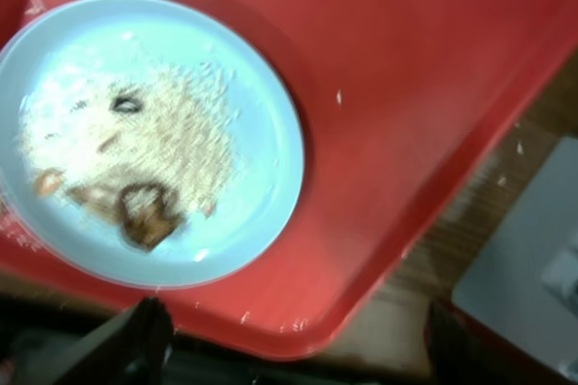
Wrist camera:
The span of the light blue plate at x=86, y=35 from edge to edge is 18.5 cm.
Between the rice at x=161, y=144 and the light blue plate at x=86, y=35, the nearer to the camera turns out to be the light blue plate.
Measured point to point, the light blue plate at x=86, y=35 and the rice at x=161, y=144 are 7.1 cm apart.
